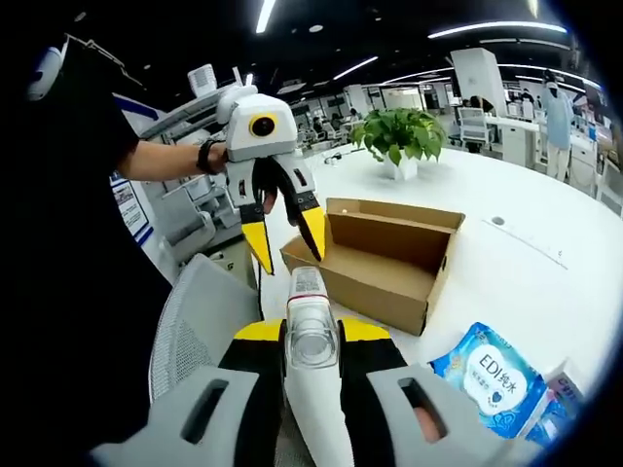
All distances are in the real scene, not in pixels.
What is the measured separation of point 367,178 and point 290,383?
83.0 cm

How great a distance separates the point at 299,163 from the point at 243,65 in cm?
420.2

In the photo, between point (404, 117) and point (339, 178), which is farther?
point (339, 178)

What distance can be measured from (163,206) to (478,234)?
103.15 inches

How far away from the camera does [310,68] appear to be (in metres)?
4.051

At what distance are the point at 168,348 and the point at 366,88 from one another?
6895 millimetres

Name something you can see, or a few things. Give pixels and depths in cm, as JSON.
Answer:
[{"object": "potted plant", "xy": [401, 134], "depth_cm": 61.6}, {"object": "white tube", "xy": [310, 331], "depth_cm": 9.0}, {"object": "brown shoe box", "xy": [389, 258], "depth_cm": 41.4}]

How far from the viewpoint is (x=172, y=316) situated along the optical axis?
0.775 feet

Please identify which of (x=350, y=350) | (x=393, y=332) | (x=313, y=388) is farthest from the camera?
(x=393, y=332)

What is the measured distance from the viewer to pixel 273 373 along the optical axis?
0.061 meters

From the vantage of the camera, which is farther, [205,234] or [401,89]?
[401,89]

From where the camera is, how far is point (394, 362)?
6.1 cm

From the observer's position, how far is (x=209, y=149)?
0.264 metres

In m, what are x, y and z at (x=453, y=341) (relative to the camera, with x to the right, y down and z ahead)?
(0.206, 0.162, 0.215)

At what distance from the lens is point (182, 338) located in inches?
8.87

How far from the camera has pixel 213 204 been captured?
97.59 inches

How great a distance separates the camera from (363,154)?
4.269ft

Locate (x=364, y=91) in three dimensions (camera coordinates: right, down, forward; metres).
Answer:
(1.611, -4.266, 5.142)
